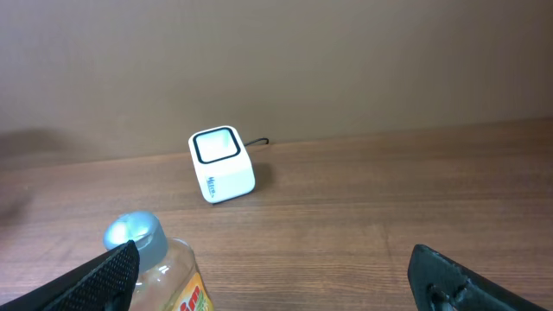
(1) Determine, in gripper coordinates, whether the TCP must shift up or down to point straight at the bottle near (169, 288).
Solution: down
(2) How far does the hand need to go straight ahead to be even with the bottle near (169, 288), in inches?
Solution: ~1.9 in
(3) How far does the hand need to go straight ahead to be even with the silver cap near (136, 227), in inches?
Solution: ~2.2 in
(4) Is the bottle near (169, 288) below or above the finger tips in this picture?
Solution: below
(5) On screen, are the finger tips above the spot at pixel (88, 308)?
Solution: yes
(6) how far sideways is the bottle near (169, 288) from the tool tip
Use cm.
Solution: 6.3 cm left
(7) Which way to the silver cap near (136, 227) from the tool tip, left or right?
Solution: left
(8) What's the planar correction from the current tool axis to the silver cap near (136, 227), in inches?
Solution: 3.1 in left, 1.3 in down
